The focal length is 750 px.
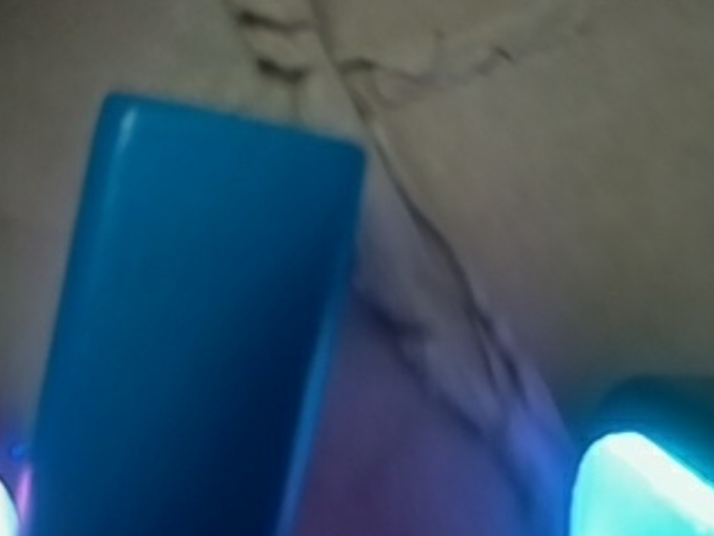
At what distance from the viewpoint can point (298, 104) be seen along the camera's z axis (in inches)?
2.91

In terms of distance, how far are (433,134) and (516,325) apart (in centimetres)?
2.2

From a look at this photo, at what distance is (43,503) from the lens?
6.3 centimetres

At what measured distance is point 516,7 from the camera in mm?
79

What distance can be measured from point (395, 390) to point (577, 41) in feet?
0.138

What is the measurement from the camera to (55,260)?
7.3 cm

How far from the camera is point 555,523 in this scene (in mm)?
85

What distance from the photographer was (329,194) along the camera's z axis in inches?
2.68

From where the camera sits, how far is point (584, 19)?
0.081m

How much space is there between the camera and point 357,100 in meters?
0.076

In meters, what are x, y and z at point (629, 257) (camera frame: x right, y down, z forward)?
(0.029, -0.001, 0.084)

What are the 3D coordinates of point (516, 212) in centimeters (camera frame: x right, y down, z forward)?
(1.7, -0.6, 8.1)

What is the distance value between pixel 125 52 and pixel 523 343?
52mm

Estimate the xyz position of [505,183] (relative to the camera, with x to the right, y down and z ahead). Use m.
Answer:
(0.016, -0.009, 0.081)

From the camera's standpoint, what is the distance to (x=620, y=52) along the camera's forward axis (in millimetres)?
82

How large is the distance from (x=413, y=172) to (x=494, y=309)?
17mm
